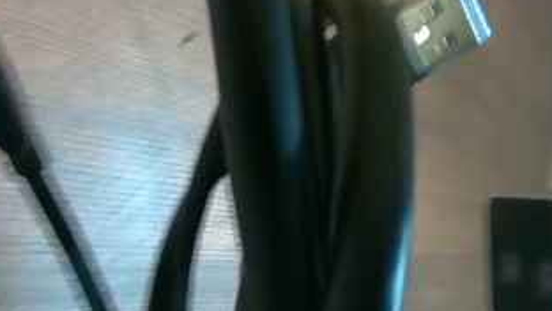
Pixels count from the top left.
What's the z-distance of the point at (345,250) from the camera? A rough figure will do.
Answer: 6 cm
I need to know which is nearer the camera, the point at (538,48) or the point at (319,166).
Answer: the point at (319,166)
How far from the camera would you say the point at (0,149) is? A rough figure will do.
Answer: 19 cm
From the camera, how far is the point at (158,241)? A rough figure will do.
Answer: 25 cm
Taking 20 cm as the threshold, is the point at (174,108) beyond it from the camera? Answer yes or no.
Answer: yes
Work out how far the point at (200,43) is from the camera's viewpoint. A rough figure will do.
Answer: 26 cm
